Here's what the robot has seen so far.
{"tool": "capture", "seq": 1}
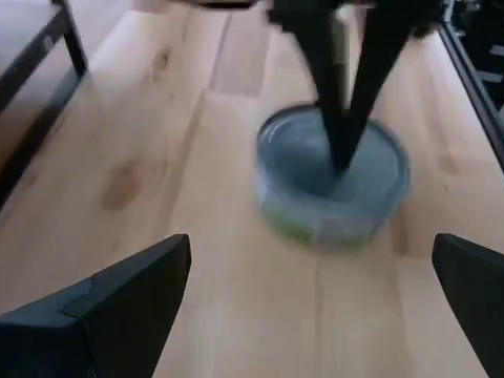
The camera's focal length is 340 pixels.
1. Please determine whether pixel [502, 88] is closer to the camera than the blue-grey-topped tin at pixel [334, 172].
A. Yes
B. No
B
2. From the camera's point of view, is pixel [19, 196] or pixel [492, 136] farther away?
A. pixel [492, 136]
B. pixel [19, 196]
A
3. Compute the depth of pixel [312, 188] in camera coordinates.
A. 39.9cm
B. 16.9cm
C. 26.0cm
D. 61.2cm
B
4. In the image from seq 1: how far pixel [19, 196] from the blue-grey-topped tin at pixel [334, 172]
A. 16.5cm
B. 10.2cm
A
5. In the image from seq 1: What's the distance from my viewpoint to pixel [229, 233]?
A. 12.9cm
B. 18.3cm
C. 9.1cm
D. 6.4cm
B
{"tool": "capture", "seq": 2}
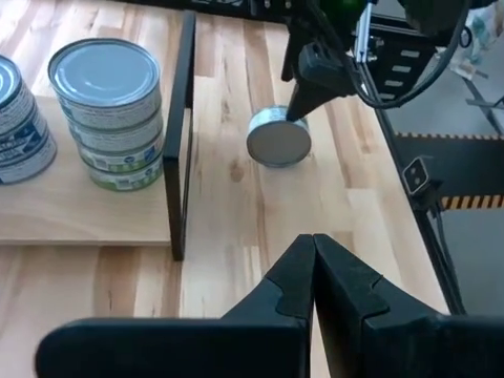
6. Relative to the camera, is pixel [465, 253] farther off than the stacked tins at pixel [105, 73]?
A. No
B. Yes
B
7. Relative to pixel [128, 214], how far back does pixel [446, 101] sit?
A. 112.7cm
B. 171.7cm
B
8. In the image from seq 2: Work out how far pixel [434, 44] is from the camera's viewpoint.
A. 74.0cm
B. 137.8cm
A
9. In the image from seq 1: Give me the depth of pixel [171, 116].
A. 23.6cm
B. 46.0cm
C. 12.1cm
A
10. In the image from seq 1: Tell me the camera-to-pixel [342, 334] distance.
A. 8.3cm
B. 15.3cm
B
